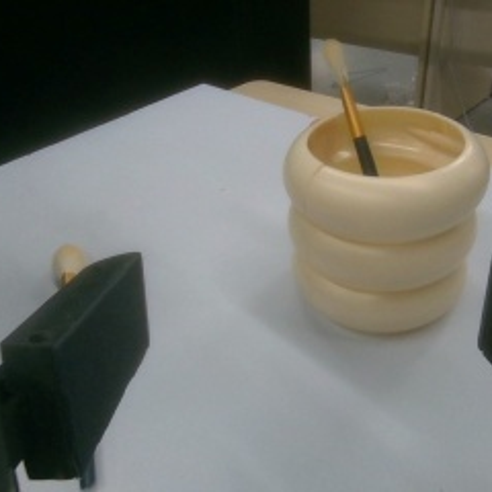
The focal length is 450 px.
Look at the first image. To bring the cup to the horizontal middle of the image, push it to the left.
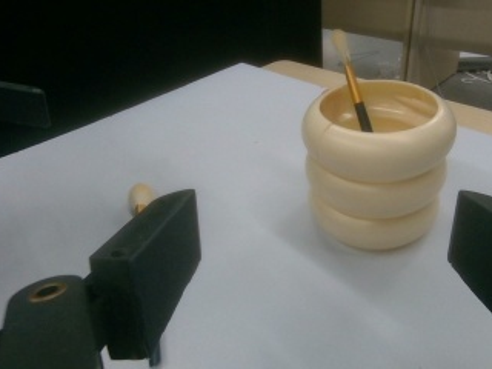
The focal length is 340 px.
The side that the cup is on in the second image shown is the right.
